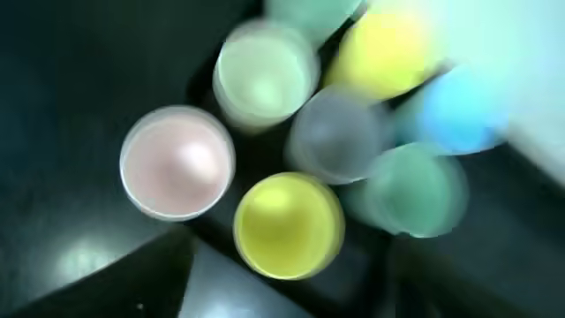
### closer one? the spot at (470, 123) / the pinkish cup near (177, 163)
The pinkish cup near (177, 163).

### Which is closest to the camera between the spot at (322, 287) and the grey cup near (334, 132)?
The grey cup near (334, 132).

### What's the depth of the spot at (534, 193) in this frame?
37.6 cm.

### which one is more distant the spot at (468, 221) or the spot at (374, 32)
The spot at (468, 221).

